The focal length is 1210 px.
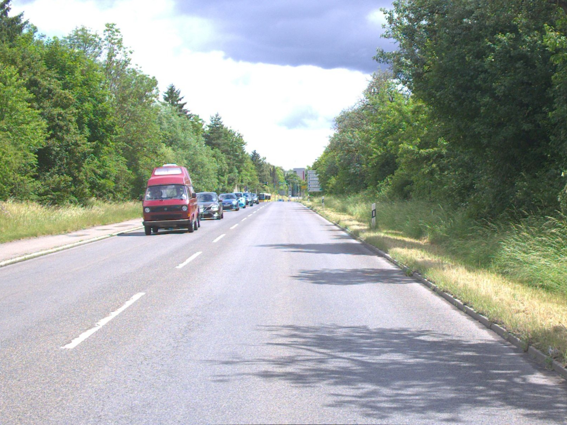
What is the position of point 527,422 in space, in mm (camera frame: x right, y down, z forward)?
(1632, 1399, 8114)

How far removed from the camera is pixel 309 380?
969 centimetres

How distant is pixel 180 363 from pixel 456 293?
7390mm

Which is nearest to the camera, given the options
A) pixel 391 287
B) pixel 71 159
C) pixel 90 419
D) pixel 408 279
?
pixel 90 419

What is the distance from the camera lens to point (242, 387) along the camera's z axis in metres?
9.37

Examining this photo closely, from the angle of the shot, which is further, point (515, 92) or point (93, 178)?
point (93, 178)

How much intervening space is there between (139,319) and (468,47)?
19581 mm

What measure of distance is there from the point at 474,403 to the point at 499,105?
70.9ft

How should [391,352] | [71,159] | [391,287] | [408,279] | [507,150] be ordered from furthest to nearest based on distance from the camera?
[71,159]
[507,150]
[408,279]
[391,287]
[391,352]

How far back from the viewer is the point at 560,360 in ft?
34.2

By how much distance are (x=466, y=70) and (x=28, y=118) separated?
32.8 m

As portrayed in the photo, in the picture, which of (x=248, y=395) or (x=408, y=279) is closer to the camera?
(x=248, y=395)

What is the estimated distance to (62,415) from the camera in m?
8.10

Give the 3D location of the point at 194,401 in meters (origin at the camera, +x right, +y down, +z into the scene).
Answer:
(-0.64, 1.34, 8.71)

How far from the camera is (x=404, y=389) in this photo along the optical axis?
9433 mm

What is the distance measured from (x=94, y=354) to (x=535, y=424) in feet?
15.0

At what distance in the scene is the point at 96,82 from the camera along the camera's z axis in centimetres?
7239

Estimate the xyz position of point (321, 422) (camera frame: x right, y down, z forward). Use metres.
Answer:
(0.25, 1.37, 7.96)

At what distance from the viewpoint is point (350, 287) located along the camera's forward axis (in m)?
19.1

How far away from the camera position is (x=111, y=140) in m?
72.0

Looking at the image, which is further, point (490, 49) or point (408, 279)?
point (490, 49)

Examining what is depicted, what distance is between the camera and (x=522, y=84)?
28.1 metres

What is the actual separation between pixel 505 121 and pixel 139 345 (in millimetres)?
19183
